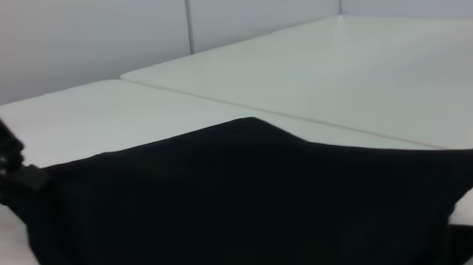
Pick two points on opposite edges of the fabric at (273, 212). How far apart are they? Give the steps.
Physical span ≈ 31.8 cm
Edge pixels: (14, 212), (451, 212)
Span in pixels = 451 - 14 = 437 px
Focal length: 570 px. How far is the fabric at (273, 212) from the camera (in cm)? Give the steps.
Depth = focal length · physical span / span in pixels = 570 · 31.8 / 437 = 41.5 cm
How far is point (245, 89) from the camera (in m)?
0.762
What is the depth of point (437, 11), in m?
1.112
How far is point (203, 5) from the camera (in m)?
1.069
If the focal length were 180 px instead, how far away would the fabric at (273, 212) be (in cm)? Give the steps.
Depth = focal length · physical span / span in pixels = 180 · 31.8 / 437 = 13.1 cm
